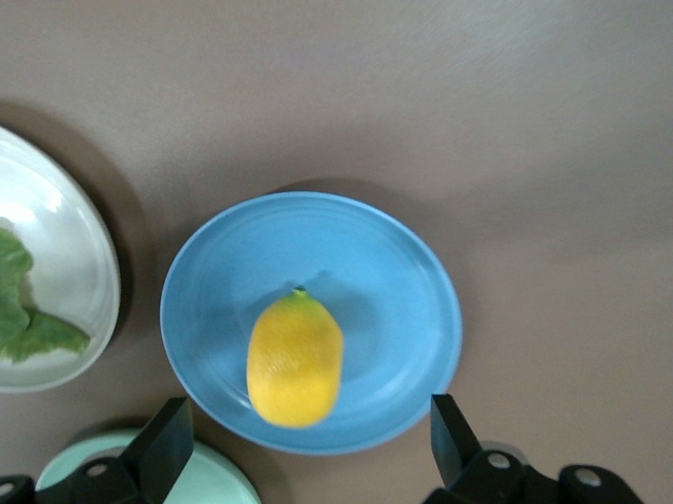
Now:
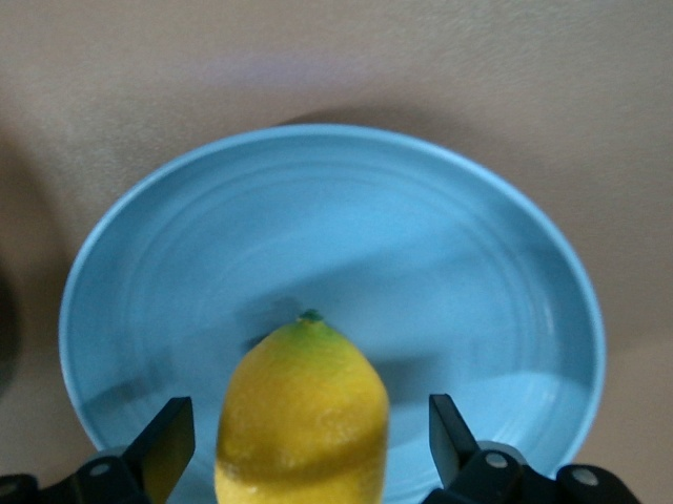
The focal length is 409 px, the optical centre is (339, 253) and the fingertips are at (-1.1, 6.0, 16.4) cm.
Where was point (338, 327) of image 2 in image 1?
[315, 297]
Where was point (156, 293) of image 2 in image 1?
[214, 278]
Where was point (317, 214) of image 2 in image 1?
[304, 234]
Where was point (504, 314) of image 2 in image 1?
[406, 286]
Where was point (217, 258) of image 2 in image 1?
[248, 257]
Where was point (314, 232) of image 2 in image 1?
[302, 244]
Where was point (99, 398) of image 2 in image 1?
[179, 344]
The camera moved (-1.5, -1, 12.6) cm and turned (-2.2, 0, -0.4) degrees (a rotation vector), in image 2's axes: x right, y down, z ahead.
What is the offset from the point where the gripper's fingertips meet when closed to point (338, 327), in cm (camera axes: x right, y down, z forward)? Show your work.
Match in image 1: (315, 297)
Lens distortion: small
Without the rotation = (315, 297) rotated by (2.2, 0, 0.4) degrees = (315, 281)
Disparity in y = 281 - 327 = -46 px
Pixels from centre = 281 - 253 = 28 px
Depth = (focal length × move down - pixels from centre × move ahead) / disparity = (409 × (-1) - 28 × 12.6) / (-46) = (-409 - 352.8) / (-46) = -761.8 / (-46) = 16.6 cm
Right of the camera = (x - centre x) × depth / focal length = (338 - 339) × 16.6 / 409 = 0.0 cm
Down from the camera = (y - centre y) × depth / focal length = (327 - 253) × 16.6 / 409 = 3.0 cm
From the fingertips = (right, down, depth) - fingertips = (0.0, 3.0, 16.6) - (-1.1, 6.0, 16.4) = (1.1, -3.0, 0.2) cm
Would the fingertips close on that exact spot? no
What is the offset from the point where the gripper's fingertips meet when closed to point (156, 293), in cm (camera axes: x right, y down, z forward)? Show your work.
Match in image 1: (214, 278)
Lens distortion: small
Without the rotation = (214, 278) rotated by (2.2, 0, 0.4) degrees = (214, 261)
Disparity in x = 214 - 156 = 58 px
Pixels from centre = 214 - 339 = -125 px
Depth = (focal length × move right - pixels from centre × move ahead) / disparity = (409 × (-1.5) - (-125) × 12.6) / 58 = (-613.5 - (-1575)) / 58 = 961.5 / 58 = 16.6 cm
Right of the camera = (x - centre x) × depth / focal length = (156 - 339) × 16.6 / 409 = -7.4 cm
Down from the camera = (y - centre y) × depth / focal length = (293 - 253) × 16.6 / 409 = 1.6 cm
From the fingertips = (right, down, depth) - fingertips = (-7.4, 1.6, 16.6) - (-1.1, 6.0, 16.4) = (-6.3, -4.4, 0.2) cm
Would the fingertips close on that exact spot? no
